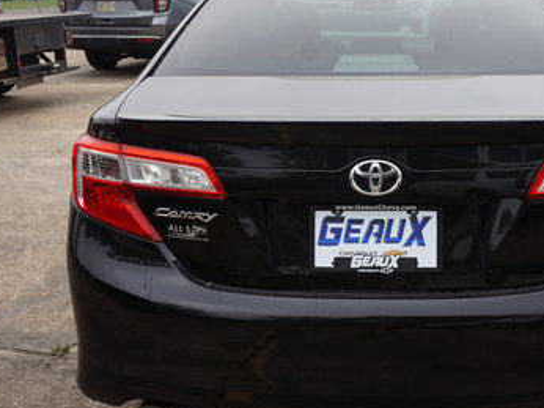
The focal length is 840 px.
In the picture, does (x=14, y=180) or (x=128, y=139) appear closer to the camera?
(x=128, y=139)

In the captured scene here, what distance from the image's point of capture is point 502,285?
2.15 m

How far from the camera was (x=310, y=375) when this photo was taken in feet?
7.22

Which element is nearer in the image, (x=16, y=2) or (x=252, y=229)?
(x=252, y=229)

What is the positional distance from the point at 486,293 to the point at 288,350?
21.1 inches

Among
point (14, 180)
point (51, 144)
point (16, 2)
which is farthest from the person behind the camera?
point (16, 2)

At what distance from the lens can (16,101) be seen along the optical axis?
36.4 feet

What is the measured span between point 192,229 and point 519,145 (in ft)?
2.88

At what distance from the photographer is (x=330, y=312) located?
84.5 inches

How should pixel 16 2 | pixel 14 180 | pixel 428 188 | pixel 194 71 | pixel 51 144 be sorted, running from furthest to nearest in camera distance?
pixel 16 2
pixel 51 144
pixel 14 180
pixel 194 71
pixel 428 188

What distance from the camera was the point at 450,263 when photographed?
2.14 m

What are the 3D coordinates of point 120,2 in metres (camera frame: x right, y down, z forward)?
(-2.18, -2.92, 12.45)

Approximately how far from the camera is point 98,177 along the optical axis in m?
2.35

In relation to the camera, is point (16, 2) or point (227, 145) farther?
point (16, 2)

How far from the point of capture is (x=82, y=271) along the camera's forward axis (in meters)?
2.41

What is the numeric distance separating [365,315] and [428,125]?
1.67ft

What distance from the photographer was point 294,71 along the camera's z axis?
2690mm

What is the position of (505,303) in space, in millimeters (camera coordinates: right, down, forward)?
(602, 256, 2119)

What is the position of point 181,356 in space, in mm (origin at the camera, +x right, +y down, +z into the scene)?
(-240, 408, 2280)

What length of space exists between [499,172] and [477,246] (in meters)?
0.20

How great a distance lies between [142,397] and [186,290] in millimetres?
374

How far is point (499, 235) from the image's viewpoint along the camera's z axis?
2.12m

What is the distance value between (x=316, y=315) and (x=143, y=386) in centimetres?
56
